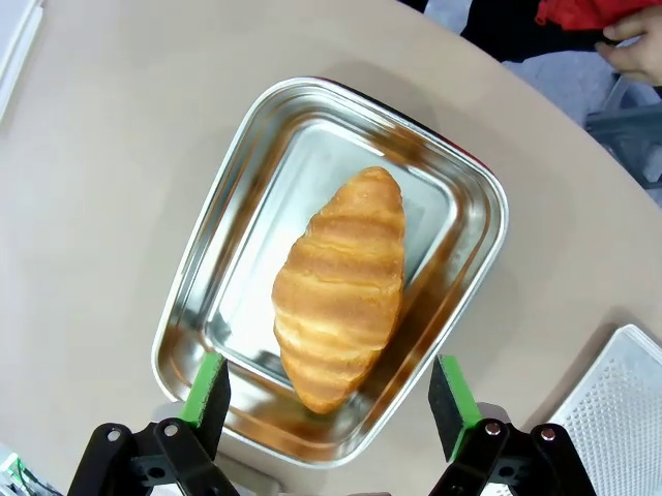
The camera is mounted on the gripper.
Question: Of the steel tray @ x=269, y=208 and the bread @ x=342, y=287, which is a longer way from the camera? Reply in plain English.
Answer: The steel tray is more distant.

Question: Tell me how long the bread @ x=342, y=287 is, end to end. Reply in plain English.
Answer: 12.1 centimetres, roughly.

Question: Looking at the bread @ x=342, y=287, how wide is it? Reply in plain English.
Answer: Roughly 6.6 centimetres.

